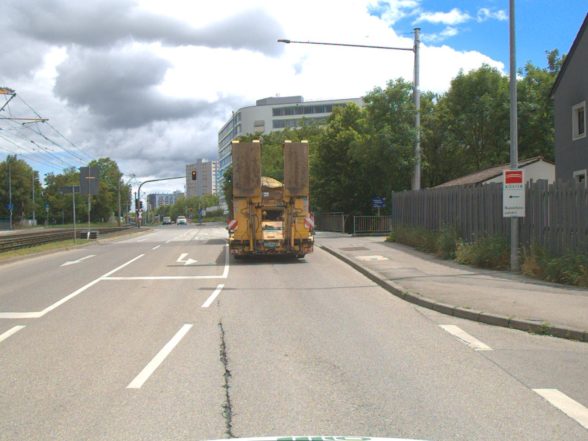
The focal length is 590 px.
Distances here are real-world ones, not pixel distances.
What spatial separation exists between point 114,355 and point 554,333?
554 centimetres

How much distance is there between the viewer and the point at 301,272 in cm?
1507

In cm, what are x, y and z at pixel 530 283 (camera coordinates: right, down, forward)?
(438, 112, 1100)

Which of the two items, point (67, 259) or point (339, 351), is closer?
point (339, 351)

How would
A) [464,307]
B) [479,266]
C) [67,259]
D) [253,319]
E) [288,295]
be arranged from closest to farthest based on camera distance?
[253,319] → [464,307] → [288,295] → [479,266] → [67,259]

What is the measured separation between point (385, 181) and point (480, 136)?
769cm

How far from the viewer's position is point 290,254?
57.1 ft

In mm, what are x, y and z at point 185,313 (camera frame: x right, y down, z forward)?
(-1644, 1346, 8997)

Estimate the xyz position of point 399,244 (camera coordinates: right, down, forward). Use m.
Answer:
(3.89, 0.86, 21.94)

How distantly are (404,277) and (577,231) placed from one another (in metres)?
3.47

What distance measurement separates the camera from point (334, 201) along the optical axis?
135 ft

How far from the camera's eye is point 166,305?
9975mm

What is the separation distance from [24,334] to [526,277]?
30.1 ft

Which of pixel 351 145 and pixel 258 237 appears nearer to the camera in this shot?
pixel 258 237

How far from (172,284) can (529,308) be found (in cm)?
743

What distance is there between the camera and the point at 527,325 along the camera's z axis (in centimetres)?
816

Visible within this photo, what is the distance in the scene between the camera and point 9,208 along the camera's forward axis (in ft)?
242

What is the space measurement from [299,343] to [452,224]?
1059 centimetres

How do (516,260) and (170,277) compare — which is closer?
(516,260)

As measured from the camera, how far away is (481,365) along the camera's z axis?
6133 mm

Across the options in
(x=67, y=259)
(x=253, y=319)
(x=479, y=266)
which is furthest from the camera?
(x=67, y=259)

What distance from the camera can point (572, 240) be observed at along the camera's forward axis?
11682 mm

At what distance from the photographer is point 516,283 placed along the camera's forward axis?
11.1 m
